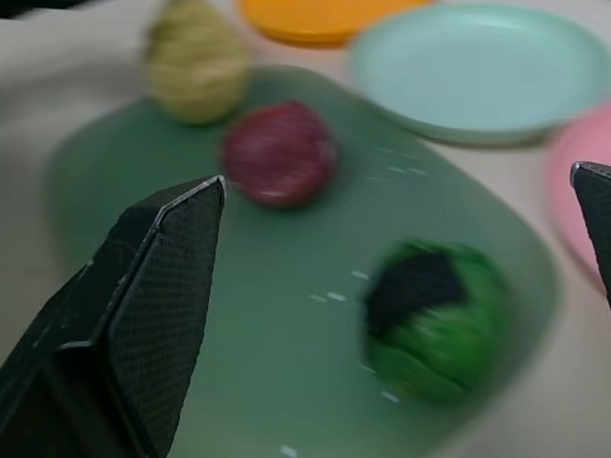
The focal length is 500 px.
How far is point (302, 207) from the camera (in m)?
0.287
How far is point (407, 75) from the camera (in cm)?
39.4
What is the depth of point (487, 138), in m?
0.309
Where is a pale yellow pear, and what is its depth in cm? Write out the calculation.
Position in the image: (198, 56)
Opposite edges: (154, 23), (236, 104)
Span in pixels = √((236 - 154)² + (104 - 23)²) = 115 px
Real span ≈ 7.3 cm
Distance = focal length · real span / span in pixels = 500 · 7.3 / 115 = 31.7 cm
